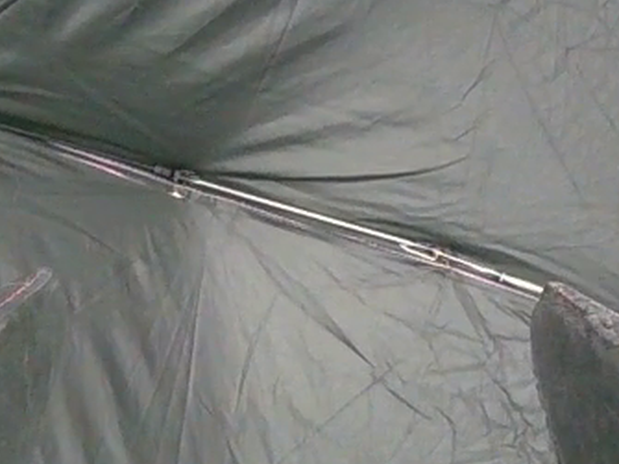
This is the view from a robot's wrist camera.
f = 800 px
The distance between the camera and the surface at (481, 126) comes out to 0.391 m.
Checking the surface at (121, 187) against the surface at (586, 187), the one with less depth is the surface at (121, 187).
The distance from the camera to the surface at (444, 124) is 0.386 m.
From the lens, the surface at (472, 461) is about 0.391 m away.
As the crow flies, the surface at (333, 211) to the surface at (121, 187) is 0.100 m.
